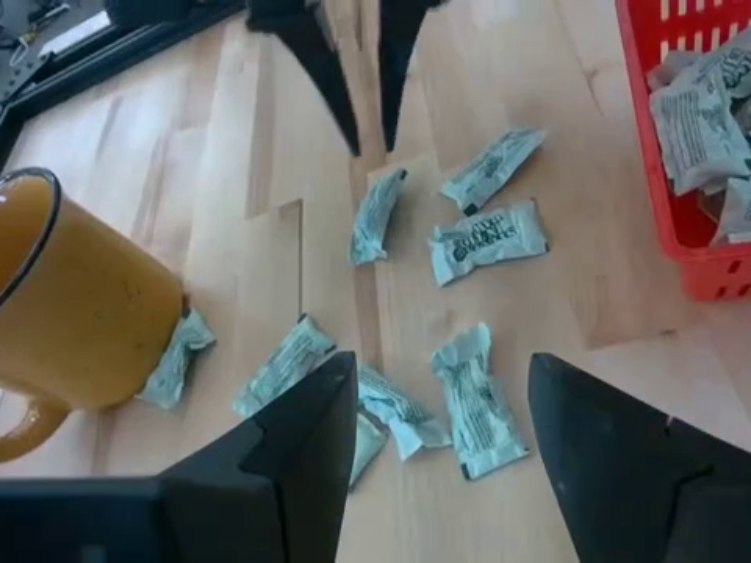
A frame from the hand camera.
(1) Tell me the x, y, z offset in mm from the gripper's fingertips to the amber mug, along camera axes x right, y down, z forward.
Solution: (-171, -10, 115)
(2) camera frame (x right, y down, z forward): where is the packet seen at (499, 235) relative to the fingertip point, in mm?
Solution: (38, -43, 131)
